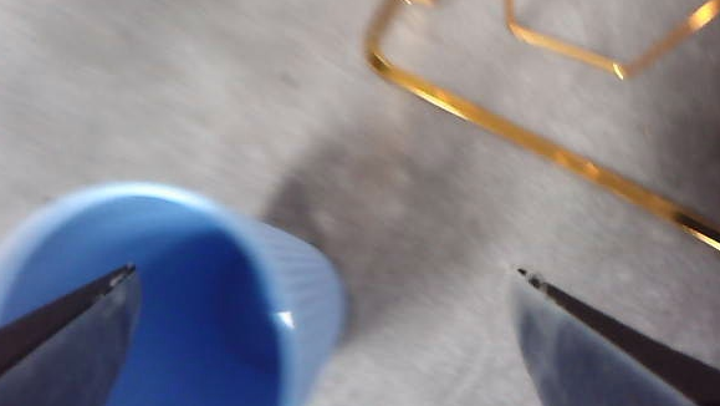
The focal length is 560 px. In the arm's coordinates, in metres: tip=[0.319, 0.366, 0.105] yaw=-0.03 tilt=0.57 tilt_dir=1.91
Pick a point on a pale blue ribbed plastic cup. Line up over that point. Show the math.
Pale blue ribbed plastic cup: pixel (243, 314)
Where the gripper would land: (381, 274)
Error right in the picture ≈ -0.056 m
Error up in the picture ≈ -0.017 m
Picture right, in the arm's axes = (cos(yaw), sin(yaw)) = (cos(-0.03), sin(-0.03)) = (1.000, -0.030)
Picture up, in the arm's axes = (-sin(yaw), cos(yaw)) = (0.030, 1.000)
Move = error right × picture right + error up × picture up = -0.056 × (1.000, -0.030) + (-0.017) × (0.030, 1.000) = (-0.057, -0.015) m
New position = tip + move = (0.319, 0.366) + (-0.057, -0.015) = (0.262, 0.351) m
Length of the move = √((-0.057)² + (-0.015)²) = 0.059 m
Already lined up (within 0.02 m)? 0.059 ≥ 0.02, so no
